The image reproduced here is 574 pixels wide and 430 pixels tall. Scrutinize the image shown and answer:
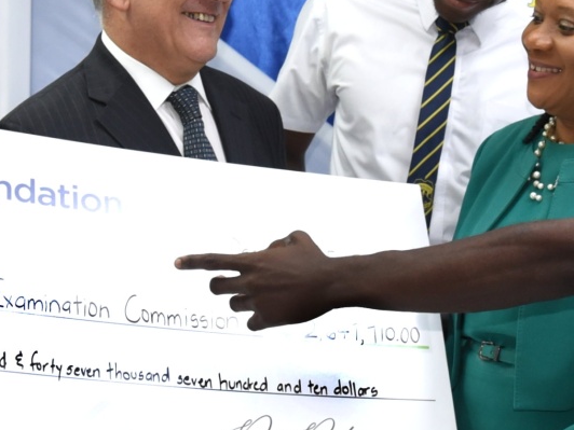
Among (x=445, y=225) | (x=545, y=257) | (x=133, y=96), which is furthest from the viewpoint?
(x=445, y=225)

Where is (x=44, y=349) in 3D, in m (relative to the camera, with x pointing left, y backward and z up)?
(0.41, -2.02, -0.23)

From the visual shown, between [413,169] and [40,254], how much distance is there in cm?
133

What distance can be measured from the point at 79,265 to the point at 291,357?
41 cm

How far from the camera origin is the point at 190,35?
2464mm

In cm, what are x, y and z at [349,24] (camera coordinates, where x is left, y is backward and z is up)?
(-17, -333, 53)

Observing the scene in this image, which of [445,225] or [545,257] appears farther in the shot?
[445,225]

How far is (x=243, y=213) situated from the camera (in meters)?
2.20

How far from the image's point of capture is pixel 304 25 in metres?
3.44

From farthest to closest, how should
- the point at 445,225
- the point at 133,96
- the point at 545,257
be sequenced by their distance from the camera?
the point at 445,225
the point at 133,96
the point at 545,257

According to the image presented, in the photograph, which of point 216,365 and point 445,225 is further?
point 445,225

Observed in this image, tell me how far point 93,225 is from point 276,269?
0.35 m

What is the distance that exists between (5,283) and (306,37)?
1613 mm

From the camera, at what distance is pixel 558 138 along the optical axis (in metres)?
2.36

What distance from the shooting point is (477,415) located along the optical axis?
2.27 m

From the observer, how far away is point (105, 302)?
2081mm

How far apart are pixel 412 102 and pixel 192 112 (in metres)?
0.91

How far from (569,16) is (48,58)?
2.90 meters

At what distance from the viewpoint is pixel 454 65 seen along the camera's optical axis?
127 inches

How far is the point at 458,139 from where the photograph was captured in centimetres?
317

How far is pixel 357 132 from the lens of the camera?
3.26m

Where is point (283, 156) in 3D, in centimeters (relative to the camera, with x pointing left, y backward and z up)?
(1, -272, 13)

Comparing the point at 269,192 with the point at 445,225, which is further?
the point at 445,225
